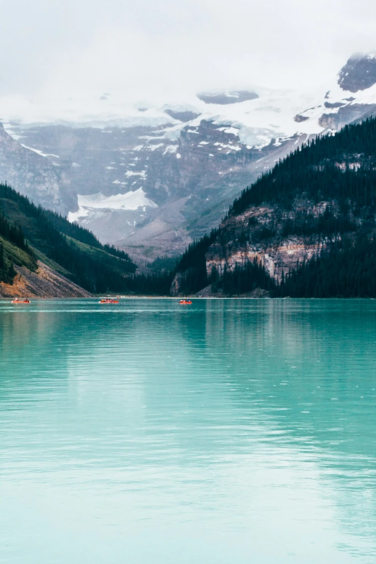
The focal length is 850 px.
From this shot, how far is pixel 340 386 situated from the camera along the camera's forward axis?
5266cm

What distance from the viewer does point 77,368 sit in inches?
2443

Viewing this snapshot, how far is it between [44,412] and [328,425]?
13395mm

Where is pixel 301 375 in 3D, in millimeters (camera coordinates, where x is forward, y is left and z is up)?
(58131, -7575, -6461)

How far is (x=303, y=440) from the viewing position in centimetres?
3476

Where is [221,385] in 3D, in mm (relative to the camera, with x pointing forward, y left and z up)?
(53073, -2078, -6534)

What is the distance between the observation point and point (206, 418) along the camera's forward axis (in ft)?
131

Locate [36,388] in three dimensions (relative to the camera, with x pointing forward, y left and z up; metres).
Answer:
(50.04, 9.04, -6.40)

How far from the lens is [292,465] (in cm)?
2962

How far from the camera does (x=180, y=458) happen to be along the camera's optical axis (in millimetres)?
30531

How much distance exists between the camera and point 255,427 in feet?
123

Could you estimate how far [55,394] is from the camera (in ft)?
155

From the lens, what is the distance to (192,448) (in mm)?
32568
